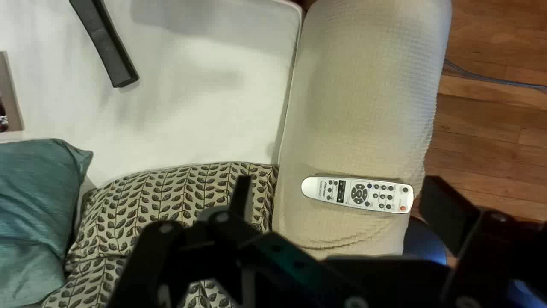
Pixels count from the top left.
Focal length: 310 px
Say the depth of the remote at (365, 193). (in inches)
That's 18.5 inches.

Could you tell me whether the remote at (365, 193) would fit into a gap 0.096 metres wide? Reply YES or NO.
YES.

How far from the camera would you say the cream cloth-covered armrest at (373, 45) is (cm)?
Around 47.5 centimetres.

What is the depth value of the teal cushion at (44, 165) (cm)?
Around 65.4 centimetres.

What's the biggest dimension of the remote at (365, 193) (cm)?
It measures roughly 16.6 centimetres.

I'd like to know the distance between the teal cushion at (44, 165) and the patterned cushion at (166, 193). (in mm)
Best guess: 275 millimetres.

